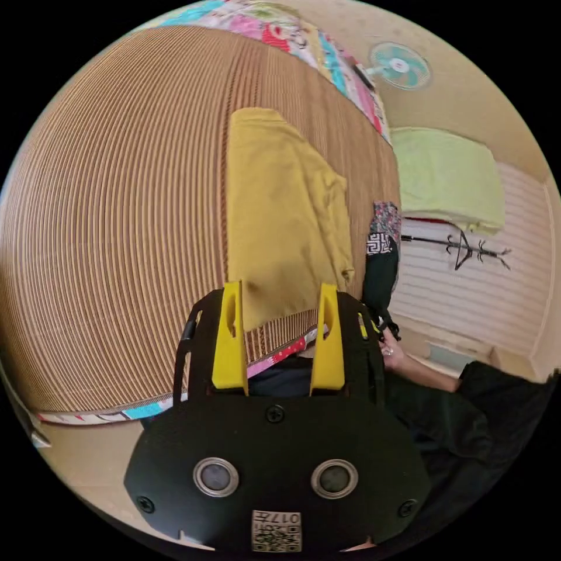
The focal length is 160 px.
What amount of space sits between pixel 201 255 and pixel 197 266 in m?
0.016

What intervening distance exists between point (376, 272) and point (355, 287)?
0.126 m

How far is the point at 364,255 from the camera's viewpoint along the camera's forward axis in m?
0.621

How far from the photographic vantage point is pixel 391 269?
666mm

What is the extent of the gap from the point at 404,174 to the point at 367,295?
5.888 ft

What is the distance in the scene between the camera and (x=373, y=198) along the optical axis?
0.579m

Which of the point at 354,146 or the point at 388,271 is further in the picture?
the point at 388,271

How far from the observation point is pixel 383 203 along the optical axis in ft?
2.053

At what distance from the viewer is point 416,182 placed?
4.153 feet

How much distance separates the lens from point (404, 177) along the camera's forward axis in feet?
4.406

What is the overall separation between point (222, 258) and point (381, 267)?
0.650 meters

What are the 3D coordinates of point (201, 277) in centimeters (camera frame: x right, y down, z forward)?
(-12.2, -1.4, 22.6)

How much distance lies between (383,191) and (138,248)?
0.922m

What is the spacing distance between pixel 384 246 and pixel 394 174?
0.602 m

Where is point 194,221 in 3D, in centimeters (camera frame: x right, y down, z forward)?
(-12.7, -9.2, 20.2)

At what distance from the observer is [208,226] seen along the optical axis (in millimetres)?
217

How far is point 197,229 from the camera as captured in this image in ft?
0.681

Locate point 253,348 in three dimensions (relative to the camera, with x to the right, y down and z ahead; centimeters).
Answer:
(-5.7, 11.5, 29.4)

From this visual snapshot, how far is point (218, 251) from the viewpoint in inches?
9.27
